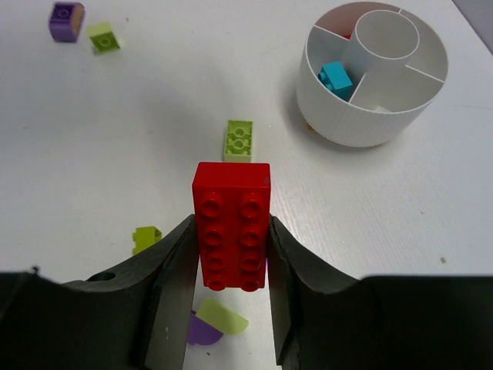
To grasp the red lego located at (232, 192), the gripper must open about 30 mm.
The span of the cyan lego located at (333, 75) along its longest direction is 39 mm.
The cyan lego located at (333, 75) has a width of 25 mm.
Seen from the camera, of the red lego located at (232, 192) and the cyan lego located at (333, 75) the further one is the cyan lego.
